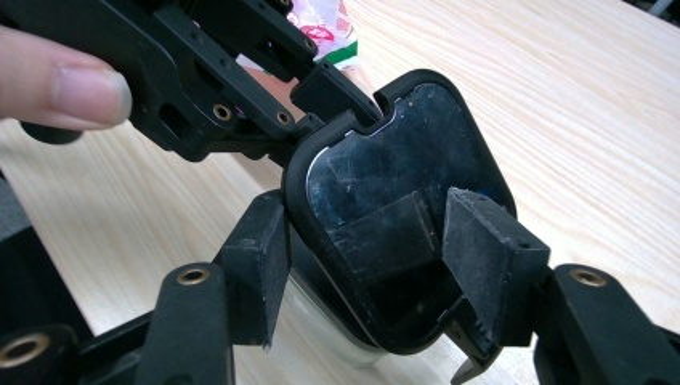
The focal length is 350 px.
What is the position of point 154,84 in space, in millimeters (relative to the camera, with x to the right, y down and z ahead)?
(-53, -31, 99)

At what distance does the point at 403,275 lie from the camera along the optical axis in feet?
0.407

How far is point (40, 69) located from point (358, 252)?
0.103 m

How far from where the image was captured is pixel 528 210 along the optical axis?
244 millimetres

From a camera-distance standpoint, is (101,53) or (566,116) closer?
(101,53)

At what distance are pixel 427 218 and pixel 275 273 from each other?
0.060m

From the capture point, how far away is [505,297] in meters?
0.067

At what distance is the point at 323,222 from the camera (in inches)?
4.33

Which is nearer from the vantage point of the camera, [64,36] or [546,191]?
[64,36]

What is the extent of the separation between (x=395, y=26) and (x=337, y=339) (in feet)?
0.969

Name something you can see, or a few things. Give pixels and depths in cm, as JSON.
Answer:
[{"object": "raised lid", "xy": [393, 161], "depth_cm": 12.5}]

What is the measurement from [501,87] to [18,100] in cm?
32.5

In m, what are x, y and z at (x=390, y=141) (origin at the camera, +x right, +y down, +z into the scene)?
(0.018, -0.018, 0.125)

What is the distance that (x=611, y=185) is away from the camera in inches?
10.34

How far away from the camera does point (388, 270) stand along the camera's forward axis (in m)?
0.122

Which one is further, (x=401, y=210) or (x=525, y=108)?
(x=525, y=108)

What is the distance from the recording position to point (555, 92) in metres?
0.313

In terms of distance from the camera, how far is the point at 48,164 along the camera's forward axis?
0.235m
